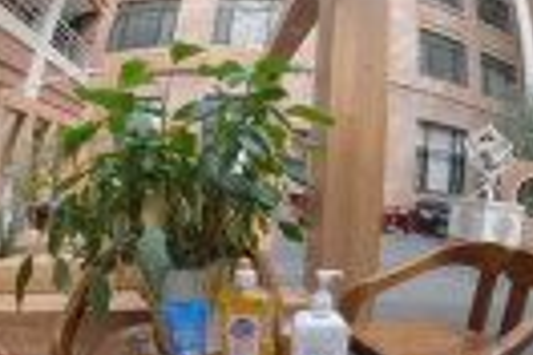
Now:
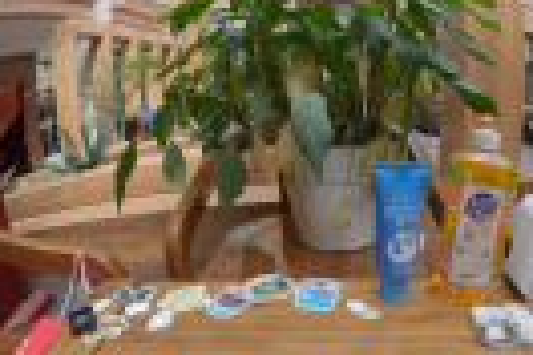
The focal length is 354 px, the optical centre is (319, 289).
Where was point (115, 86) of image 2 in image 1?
[30, 171]
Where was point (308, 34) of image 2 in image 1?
[167, 166]
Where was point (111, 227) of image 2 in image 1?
[15, 321]
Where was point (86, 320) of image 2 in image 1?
out of view
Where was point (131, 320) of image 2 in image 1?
out of view
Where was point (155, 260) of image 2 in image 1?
out of view
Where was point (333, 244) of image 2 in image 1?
hidden
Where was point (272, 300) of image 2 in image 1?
out of view
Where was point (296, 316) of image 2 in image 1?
out of view
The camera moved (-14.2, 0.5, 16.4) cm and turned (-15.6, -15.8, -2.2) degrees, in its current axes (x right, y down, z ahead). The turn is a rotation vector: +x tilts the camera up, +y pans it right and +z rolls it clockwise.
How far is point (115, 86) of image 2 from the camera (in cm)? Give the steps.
Same point in image 1: (30, 171)
Lens distortion: too large to triangulate
Estimated depth ≈ 407.1 cm
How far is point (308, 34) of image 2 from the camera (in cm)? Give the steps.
Same point in image 1: (167, 166)
Lens distortion: too large to triangulate
Estimated depth ≈ 61.5 cm
